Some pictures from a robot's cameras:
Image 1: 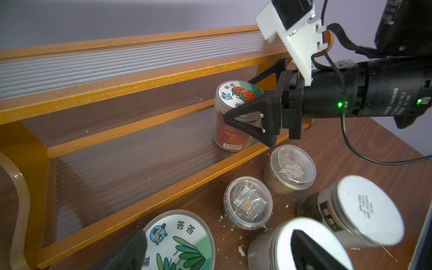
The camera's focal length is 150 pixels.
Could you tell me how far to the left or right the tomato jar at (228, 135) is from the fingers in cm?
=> right by 2.0 cm
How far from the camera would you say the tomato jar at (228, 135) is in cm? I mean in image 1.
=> 25.7 cm
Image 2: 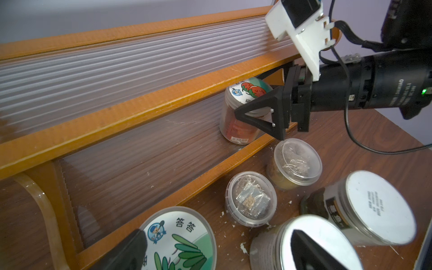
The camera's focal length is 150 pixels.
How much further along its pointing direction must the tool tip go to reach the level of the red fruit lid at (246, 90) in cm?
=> 19.0 cm
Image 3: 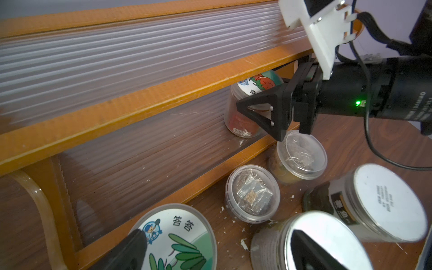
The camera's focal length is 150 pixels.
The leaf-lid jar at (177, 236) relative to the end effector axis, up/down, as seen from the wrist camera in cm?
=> down by 4.4 cm
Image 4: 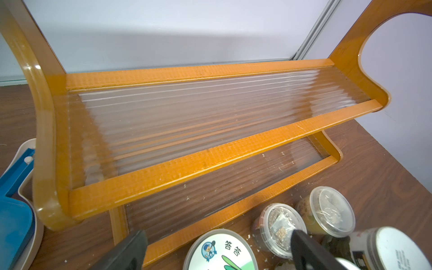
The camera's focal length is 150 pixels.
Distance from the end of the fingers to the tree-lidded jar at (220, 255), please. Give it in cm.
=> 9.8 cm
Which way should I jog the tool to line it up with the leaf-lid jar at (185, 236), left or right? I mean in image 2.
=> left
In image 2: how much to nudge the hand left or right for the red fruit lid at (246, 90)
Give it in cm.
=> right by 4.9 cm
